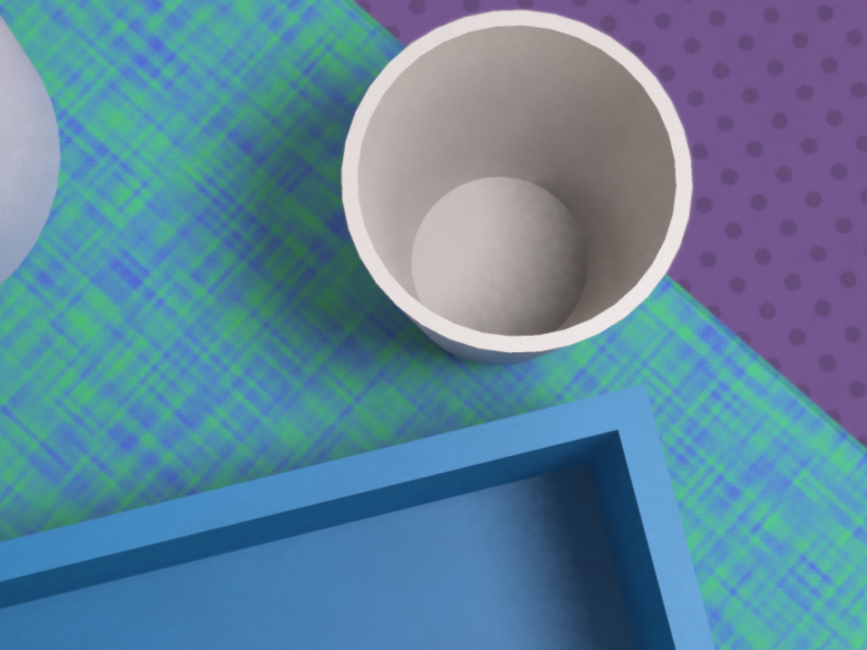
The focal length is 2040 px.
Would you mind estimating how wide the cup near <516, 183> is, in cm? A rough figure will do. Answer: About 7 cm.
